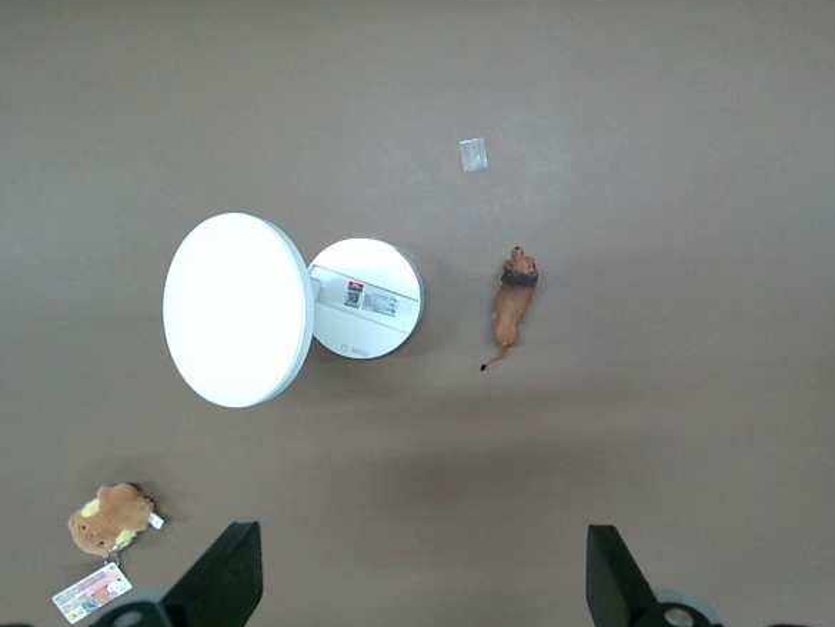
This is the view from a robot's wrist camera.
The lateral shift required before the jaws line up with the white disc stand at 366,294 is 3.3 inches left.
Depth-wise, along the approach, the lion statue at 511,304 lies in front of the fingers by 14.4 inches.
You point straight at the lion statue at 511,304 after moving 2.3 inches right and 2.0 inches up.
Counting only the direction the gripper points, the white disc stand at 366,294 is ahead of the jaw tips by 15.0 inches.
